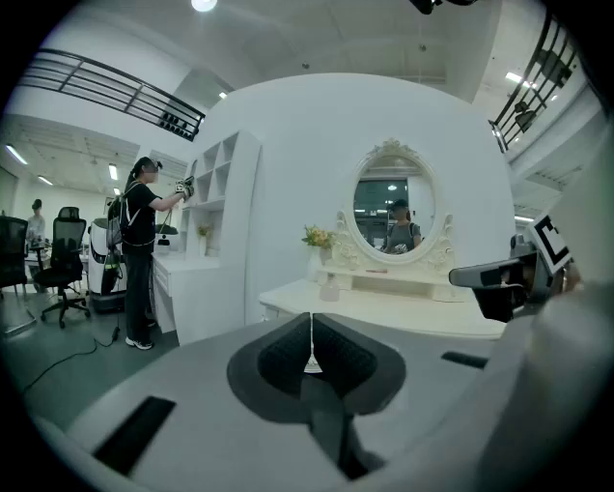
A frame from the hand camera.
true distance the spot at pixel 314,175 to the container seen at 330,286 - 74.7 centimetres
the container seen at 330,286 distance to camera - 53.0 centimetres
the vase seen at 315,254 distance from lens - 82.1 centimetres
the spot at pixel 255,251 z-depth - 112.4 centimetres
